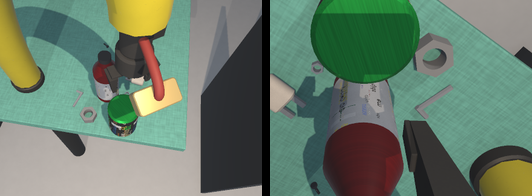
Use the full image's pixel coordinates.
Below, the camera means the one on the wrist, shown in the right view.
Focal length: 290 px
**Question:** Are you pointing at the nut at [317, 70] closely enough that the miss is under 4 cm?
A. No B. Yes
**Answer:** A

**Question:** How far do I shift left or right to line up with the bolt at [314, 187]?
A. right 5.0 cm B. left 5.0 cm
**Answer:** B

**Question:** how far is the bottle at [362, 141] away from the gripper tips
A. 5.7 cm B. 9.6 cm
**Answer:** B

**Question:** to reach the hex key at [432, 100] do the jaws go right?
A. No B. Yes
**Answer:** B

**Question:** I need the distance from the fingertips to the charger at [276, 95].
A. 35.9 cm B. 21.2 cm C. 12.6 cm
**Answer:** B

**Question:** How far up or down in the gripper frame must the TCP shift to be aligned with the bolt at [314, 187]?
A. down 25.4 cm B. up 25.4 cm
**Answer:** A

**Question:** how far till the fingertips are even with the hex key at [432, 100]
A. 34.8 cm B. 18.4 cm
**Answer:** B

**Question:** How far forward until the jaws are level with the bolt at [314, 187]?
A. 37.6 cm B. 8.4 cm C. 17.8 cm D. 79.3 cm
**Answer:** C

